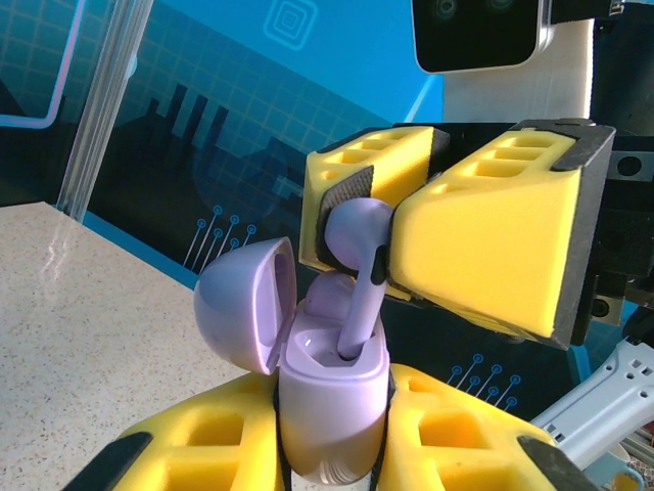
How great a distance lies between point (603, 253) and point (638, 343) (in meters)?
0.363

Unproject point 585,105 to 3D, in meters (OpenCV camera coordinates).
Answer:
(0.090, -0.048, 0.137)

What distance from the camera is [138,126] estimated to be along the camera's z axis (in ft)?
2.391

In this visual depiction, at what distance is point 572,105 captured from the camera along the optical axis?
13.7 centimetres

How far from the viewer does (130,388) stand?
458 millimetres

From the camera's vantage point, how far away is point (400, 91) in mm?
626

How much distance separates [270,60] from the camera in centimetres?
65.7

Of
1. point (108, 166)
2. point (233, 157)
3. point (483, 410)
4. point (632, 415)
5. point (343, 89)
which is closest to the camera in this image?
point (483, 410)

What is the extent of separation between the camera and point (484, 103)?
0.151 m

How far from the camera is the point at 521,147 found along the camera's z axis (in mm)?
96

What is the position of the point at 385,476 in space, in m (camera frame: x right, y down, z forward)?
(0.009, 0.037, 0.063)

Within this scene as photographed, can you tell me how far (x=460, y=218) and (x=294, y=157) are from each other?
63.2 centimetres

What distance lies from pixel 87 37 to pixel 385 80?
48.9 cm

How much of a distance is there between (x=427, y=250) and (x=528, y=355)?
0.700 m

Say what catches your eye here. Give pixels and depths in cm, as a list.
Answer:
- earbud [365,305]: 7.6 cm
- case [332,409]: 6.3 cm
- lid [240,307]: 6.7 cm

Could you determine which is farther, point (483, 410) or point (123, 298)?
point (123, 298)

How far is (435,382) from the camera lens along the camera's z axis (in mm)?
79

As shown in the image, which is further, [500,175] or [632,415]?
[632,415]
